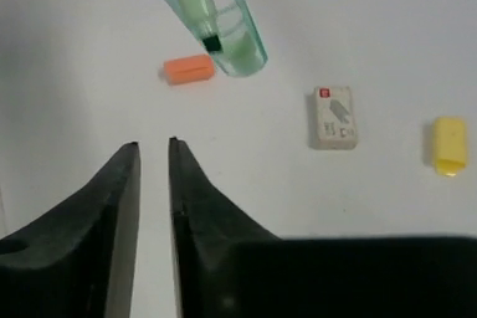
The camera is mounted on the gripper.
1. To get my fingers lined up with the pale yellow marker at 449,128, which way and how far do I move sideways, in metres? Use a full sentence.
The off-center distance of the pale yellow marker at 449,128 from the gripper centerline is 0.224m right.
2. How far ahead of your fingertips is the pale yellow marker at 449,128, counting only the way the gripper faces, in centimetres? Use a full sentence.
Measured along the approach axis, the fingertips are short of the pale yellow marker at 449,128 by 14.0cm.
